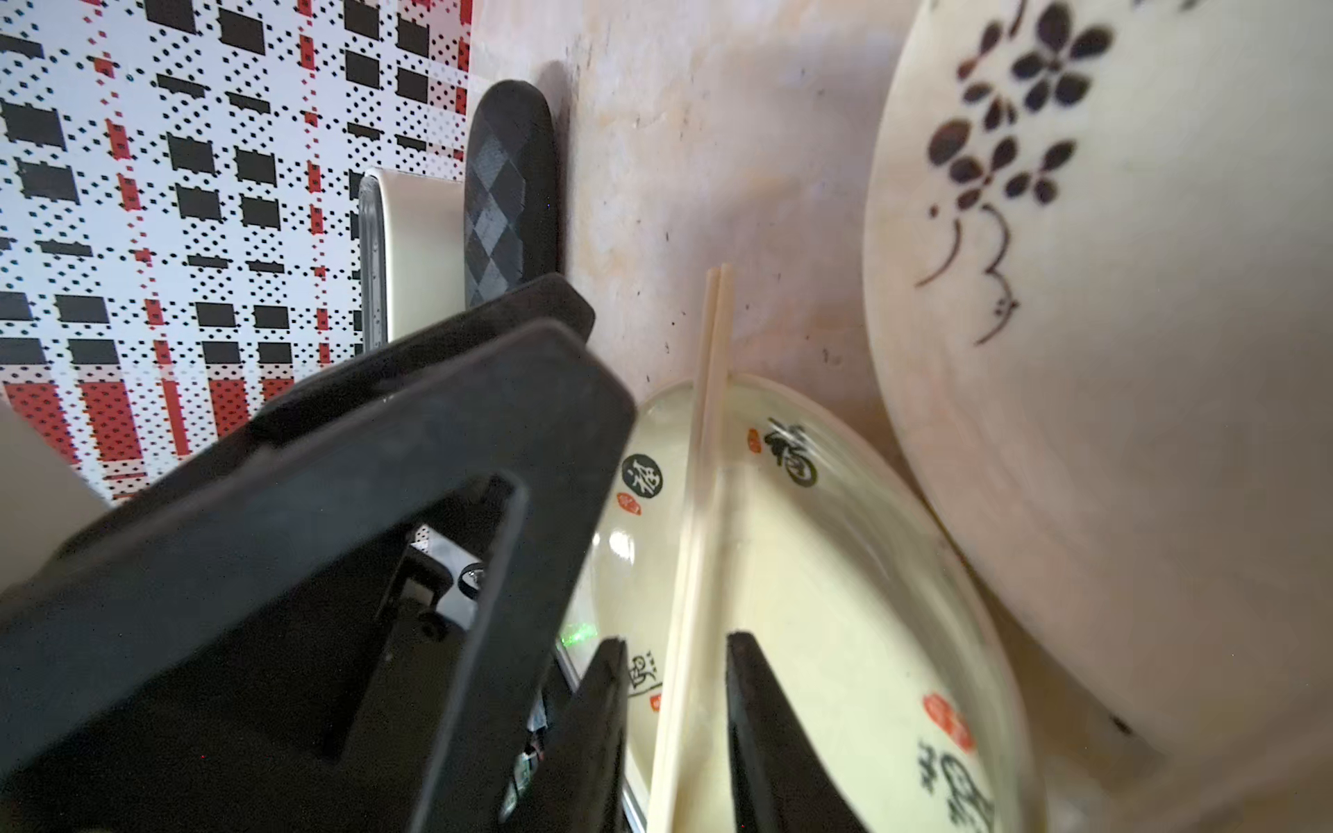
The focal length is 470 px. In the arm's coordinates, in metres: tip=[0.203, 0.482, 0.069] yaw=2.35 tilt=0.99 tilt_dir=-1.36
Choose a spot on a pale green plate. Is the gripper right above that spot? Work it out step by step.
Pale green plate: pixel (829, 577)
Going straight down, the gripper lands at: (811, 617)
Gap right in the picture ≈ 0.006 m
Gap up in the picture ≈ 0.011 m
Picture right, in the arm's axes = (cos(yaw), sin(yaw)) = (cos(2.35), sin(2.35)) = (-0.703, 0.711)
Picture up, in the arm's axes = (-sin(yaw), cos(yaw)) = (-0.711, -0.703)
Move = gap right × picture right + gap up × picture up = 0.006 × (-0.703, 0.711) + 0.011 × (-0.711, -0.703) = (-0.012, -0.003) m
Goal = tip + move = (0.203, 0.482) + (-0.012, -0.003) = (0.191, 0.479) m
Distance to move = √((-0.012)² + (-0.003)²) = 0.012 m
Lined up (within 0.02 m)? 0.012 < 0.02, so yes
